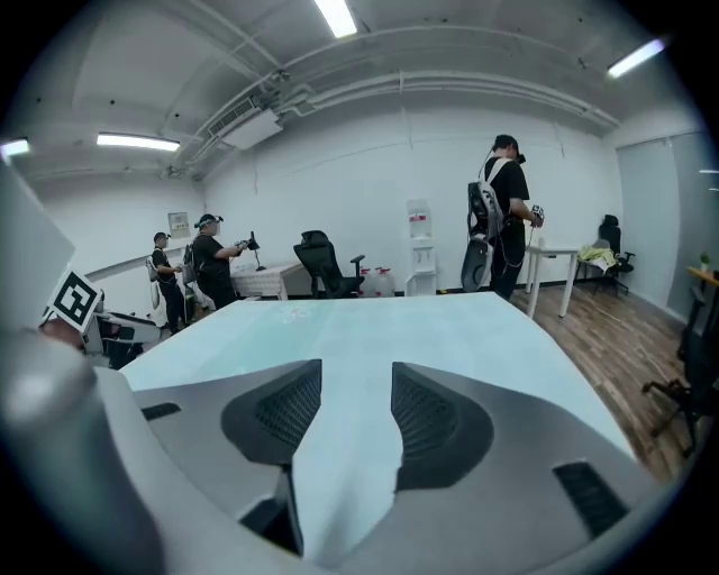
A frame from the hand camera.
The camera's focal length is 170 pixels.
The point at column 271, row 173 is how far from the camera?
Roughly 241.5 centimeters
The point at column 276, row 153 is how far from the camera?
Roughly 228.2 centimeters
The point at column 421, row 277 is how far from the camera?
Roughly 204.8 centimeters
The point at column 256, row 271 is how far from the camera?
Roughly 198.7 centimeters
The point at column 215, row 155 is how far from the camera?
Roughly 234.8 centimeters
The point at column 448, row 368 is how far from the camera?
Roughly 25.9 centimeters
